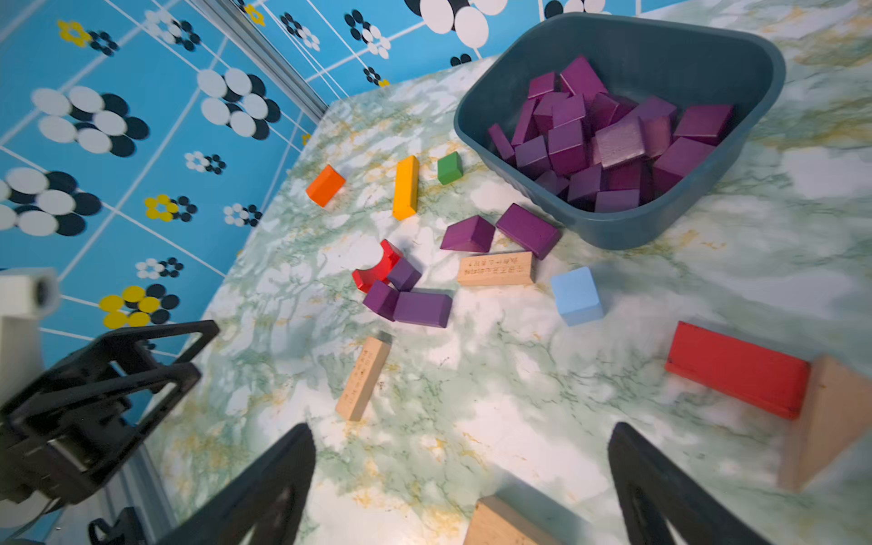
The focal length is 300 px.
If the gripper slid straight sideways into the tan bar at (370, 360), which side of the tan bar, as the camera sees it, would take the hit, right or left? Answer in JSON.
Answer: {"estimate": "right"}
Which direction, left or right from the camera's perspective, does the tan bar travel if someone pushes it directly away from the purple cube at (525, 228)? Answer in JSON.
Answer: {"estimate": "left"}
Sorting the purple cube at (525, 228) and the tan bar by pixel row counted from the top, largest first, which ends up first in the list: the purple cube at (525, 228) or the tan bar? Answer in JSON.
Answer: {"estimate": "the tan bar"}
